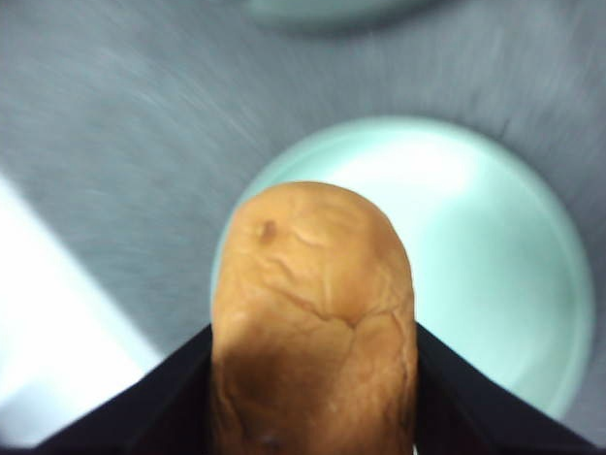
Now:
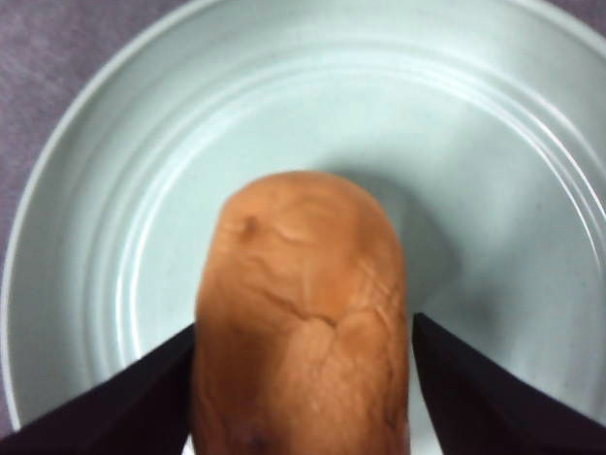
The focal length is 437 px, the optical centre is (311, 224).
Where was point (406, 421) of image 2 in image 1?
moved
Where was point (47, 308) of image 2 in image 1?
hidden
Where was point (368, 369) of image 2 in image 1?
moved
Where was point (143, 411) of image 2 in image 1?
on the gripper
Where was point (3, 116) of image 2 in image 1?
[213, 141]
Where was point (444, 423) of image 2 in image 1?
on the gripper
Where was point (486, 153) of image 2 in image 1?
[485, 224]
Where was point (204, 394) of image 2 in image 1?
on the gripper
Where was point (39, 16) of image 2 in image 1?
[246, 88]
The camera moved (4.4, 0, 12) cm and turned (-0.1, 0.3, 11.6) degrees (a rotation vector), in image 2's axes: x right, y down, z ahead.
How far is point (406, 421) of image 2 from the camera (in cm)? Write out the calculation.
Same point in image 1: it moved, so can't triangulate
Depth by eye ≈ 9.2 cm
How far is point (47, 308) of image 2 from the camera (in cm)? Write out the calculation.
Same point in image 1: hidden, so can't triangulate
Depth by eye ≈ 14.2 cm
